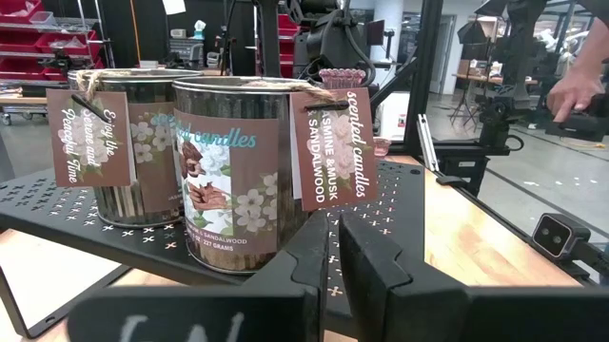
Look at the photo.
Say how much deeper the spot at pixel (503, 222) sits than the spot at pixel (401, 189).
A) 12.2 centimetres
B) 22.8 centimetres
B
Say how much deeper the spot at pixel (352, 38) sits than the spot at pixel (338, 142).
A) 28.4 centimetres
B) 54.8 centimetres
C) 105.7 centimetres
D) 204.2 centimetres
A
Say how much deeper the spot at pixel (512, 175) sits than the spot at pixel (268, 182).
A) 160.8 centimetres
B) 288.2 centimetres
B
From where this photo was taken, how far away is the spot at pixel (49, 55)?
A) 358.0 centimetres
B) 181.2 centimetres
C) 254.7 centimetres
A
